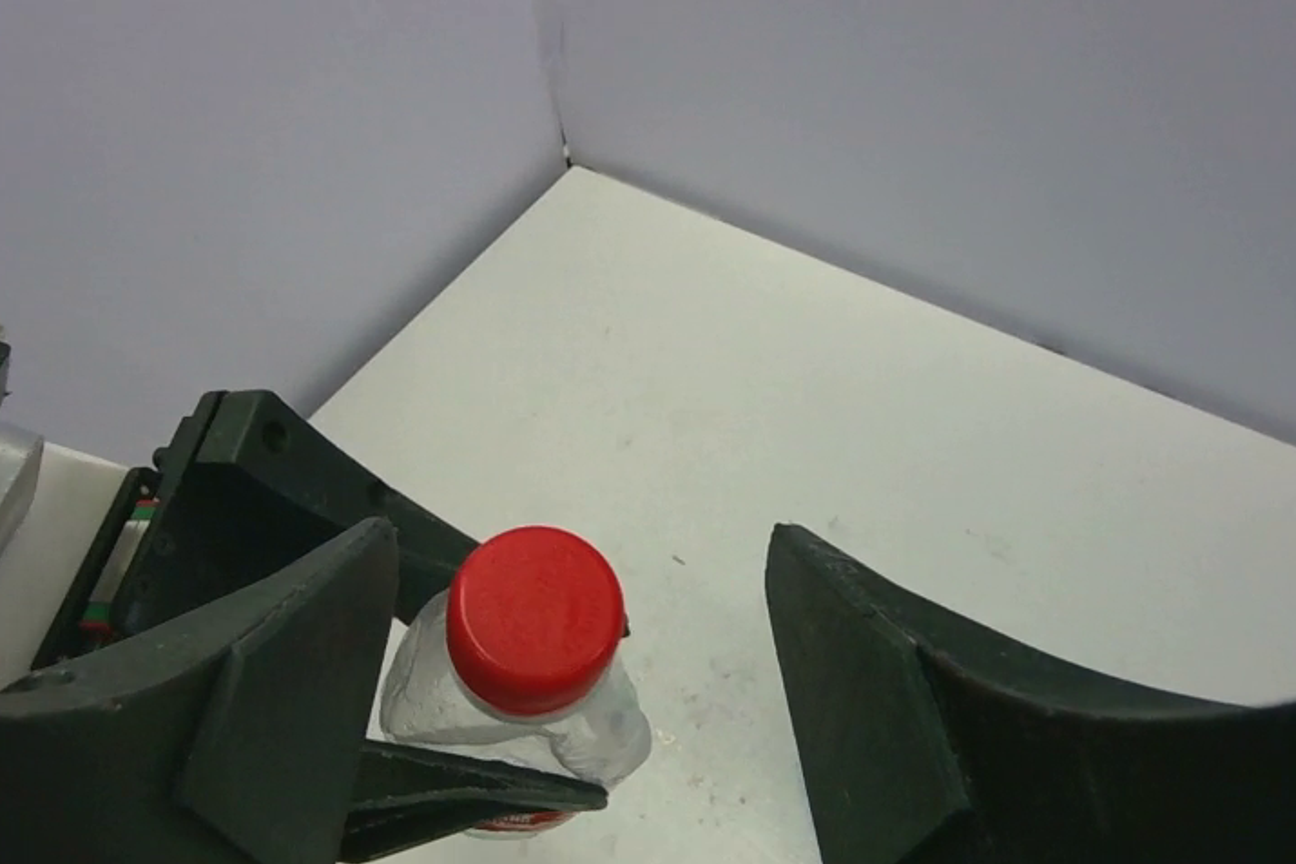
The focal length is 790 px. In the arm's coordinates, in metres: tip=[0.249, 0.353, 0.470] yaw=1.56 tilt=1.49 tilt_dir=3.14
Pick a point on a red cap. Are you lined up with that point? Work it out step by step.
Red cap: at (539, 614)
Spot straight below the gripper: (696, 859)
Offset right in the picture ~ -0.006 m
Offset up in the picture ~ -0.019 m (measured in the arm's xy plane; from this camera angle, the point appears above the landing spot)
Picture right, in the arm's axes = (cos(yaw), sin(yaw)) = (cos(1.56), sin(1.56)) = (0.011, 1.000)
Picture up, in the arm's axes = (-sin(yaw), cos(yaw)) = (-1.000, 0.011)
Move = offset right * picture right + offset up * picture up = -0.006 * (0.011, 1.000) + (-0.019) * (-1.000, 0.011) = (0.019, -0.006) m
New position = tip + move = (0.249, 0.353) + (0.019, -0.006) = (0.268, 0.347) m
Length of the move = sqrt(0.019**2 + (-0.006)**2) = 0.01992 m
Lined up (within 0.02 m)? 0.01992 < 0.02, so yes
